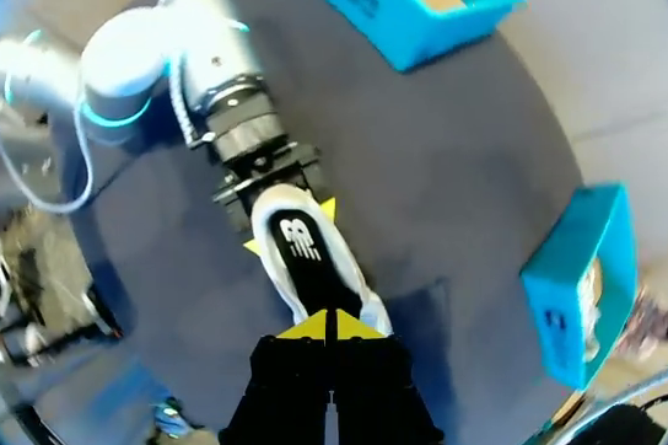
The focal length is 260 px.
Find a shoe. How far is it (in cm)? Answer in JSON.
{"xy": [308, 261], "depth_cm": 30.7}
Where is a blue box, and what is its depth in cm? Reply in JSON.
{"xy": [409, 33], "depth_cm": 27.4}
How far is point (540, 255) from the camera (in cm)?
36.4
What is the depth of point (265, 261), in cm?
25.9
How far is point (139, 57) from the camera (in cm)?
16.5
